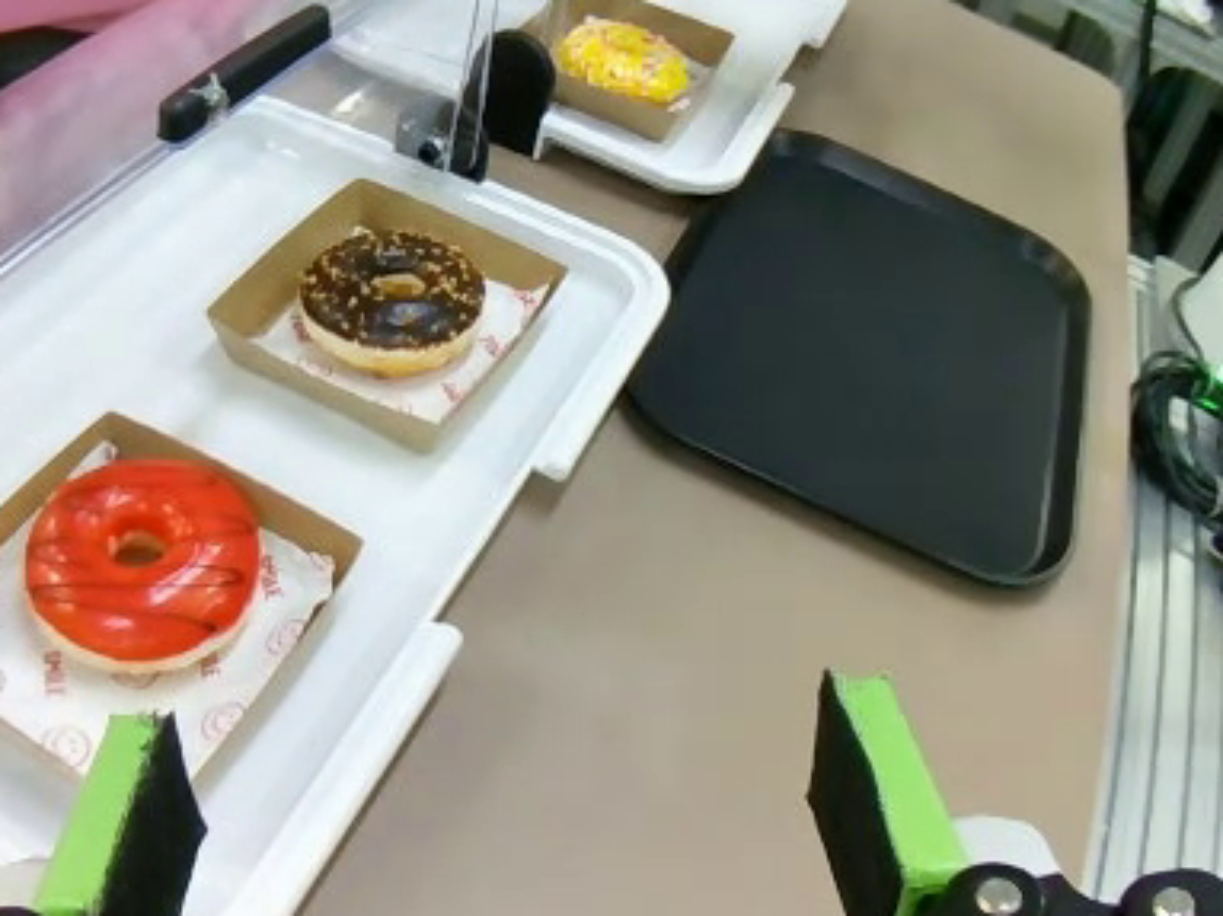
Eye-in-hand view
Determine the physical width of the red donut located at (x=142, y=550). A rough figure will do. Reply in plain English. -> The red donut located at (x=142, y=550) measures 89 mm across.
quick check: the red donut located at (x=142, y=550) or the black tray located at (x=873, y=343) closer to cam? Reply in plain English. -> Out of the red donut located at (x=142, y=550) and the black tray located at (x=873, y=343), closest to the camera is the red donut.
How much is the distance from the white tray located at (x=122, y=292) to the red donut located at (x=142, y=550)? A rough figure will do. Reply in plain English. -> As the crow flies, the white tray located at (x=122, y=292) to the red donut located at (x=142, y=550) is 193 mm.
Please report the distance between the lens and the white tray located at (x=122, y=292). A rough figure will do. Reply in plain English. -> Looking through the camera, the white tray located at (x=122, y=292) is about 576 mm away.
